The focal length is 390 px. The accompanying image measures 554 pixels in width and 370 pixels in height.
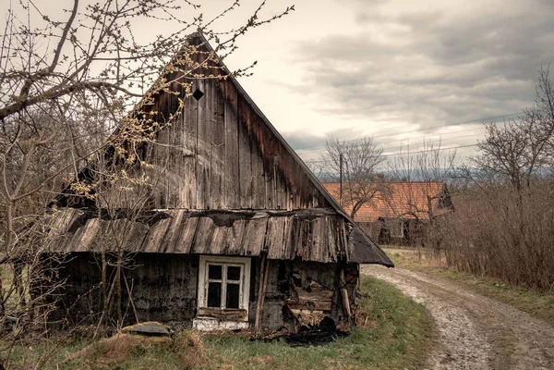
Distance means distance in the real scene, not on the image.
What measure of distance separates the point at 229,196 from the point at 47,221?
4.50 metres

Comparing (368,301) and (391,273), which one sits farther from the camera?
(391,273)

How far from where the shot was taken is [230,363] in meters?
6.77

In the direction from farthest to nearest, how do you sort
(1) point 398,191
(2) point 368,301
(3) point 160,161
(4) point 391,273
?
(1) point 398,191 > (4) point 391,273 > (2) point 368,301 > (3) point 160,161

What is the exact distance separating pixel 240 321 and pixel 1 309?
544 cm

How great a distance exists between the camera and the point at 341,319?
9258mm

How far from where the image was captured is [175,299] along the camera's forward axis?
952 centimetres

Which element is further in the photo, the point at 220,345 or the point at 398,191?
the point at 398,191

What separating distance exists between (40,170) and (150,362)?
354 centimetres

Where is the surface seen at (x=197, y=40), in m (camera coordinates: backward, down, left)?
(-10.38, -3.89, 2.15)

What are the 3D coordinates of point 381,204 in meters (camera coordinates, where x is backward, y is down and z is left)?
(-34.44, 1.77, -9.35)

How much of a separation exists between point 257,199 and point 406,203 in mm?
23255

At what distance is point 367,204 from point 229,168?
27.1 m

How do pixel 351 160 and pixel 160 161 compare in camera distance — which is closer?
pixel 160 161

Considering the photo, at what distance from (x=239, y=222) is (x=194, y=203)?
1347mm

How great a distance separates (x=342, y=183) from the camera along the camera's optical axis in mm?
35469

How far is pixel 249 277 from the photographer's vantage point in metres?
9.38

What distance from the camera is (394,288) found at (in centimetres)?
1598

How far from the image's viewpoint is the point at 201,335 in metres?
8.51

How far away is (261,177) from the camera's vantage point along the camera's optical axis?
9.71 m

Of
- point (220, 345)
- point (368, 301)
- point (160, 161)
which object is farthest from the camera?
point (368, 301)

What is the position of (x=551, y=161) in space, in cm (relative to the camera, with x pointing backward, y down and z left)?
(-1540, -94, -1096)

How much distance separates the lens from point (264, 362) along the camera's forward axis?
23.6 ft
